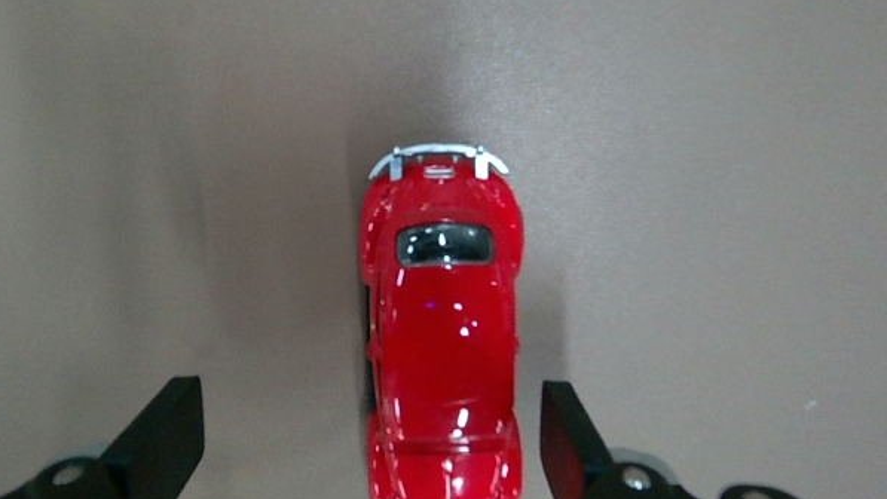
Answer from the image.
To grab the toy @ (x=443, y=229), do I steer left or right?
right
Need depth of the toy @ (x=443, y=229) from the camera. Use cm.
14.4 centimetres
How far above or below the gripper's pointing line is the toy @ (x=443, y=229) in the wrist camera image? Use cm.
up 5.1 centimetres
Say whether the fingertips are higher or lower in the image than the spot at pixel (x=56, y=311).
lower
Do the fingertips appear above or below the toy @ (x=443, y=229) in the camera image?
below
